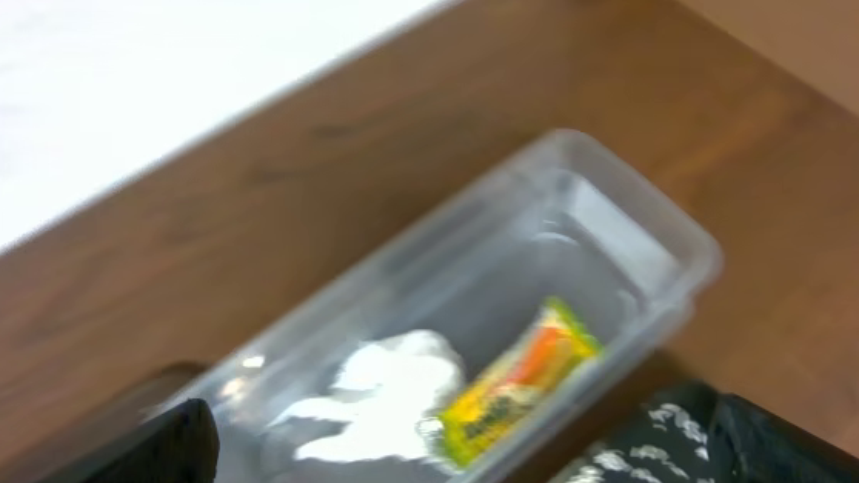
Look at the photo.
Is the gripper more to the left than the tub at pixel [641, 216] is? Return JSON.
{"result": true}
Tell me how far into the scene the black tray at pixel [641, 462] sits, measured from the camera. [cm] No need to be exact. Return JSON.
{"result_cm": 33}
How far must I translate sideways so my jaws align with the black tray at pixel [641, 462], in cm? No need to be exact. Return JSON. Positive means right.
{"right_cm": 12}
What is the remaining forward travel for the fingers to reach the tub at pixel [641, 216], in cm? No need to be exact. Return JSON.
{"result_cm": 24}
Operator here: in the gripper camera, should I jog up or down to aim at the black tray at pixel [641, 462]? Return JSON.
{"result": "down"}
